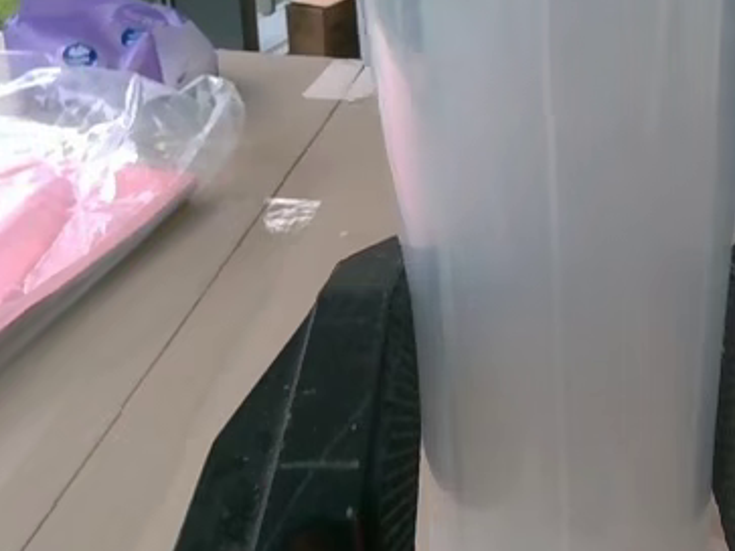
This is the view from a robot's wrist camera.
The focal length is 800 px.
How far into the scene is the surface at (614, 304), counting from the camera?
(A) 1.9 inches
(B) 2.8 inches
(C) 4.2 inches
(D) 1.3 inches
B
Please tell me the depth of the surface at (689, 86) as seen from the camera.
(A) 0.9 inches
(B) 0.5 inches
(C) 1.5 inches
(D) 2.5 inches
D
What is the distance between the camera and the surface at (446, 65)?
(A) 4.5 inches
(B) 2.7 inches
B
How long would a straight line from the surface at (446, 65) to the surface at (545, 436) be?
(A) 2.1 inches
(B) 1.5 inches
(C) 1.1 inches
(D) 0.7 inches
B
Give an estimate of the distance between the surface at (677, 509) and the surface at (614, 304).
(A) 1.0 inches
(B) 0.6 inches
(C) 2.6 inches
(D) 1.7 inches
A
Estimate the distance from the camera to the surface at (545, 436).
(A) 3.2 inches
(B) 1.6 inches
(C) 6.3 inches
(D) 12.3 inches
A
